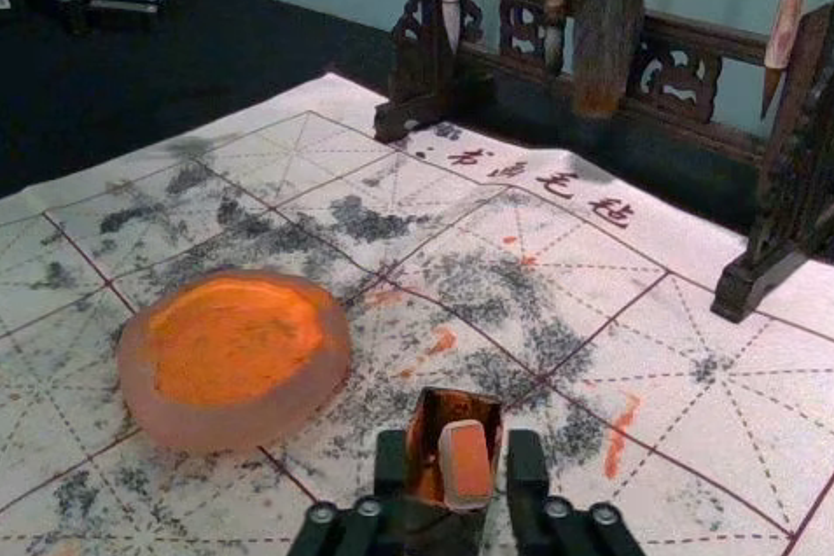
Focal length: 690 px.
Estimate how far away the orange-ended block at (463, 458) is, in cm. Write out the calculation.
True size ~ 2.0 cm
Edge pixels: (458, 422), (472, 510)
Size in the image = sqrt((472 - 458)**2 + (510 - 422)**2) = 89 px
Distance from the camera = focal length * true size / size in the image = 690 * 2.0 / 89 = 15.5 cm
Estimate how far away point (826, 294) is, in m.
0.30
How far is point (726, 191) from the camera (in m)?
0.38
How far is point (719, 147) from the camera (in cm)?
32.2
